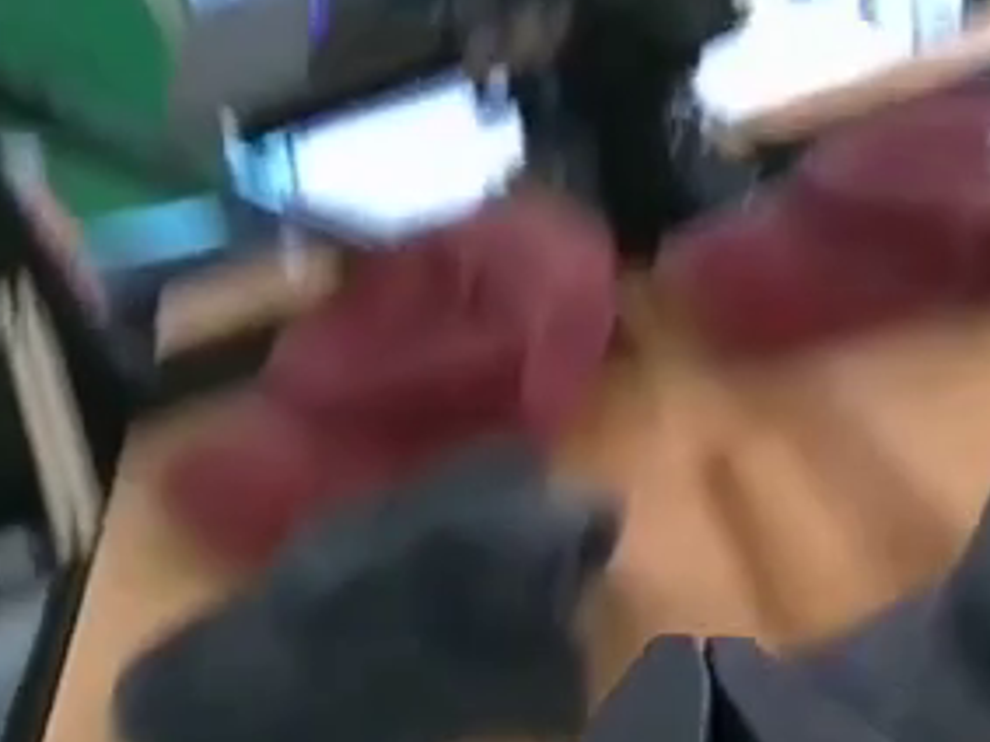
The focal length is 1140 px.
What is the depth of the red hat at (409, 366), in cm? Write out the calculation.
True size ≈ 24.3 cm
Edge pixels: (172, 463), (613, 283)
Size in pixels = √((613 - 172)² + (463 - 283)²) = 476 px
Depth = focal length · true size / size in pixels = 1140 · 24.3 / 476 = 58.2 cm
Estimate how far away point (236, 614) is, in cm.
45.0
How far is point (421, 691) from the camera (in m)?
0.420
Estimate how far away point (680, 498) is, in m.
0.505
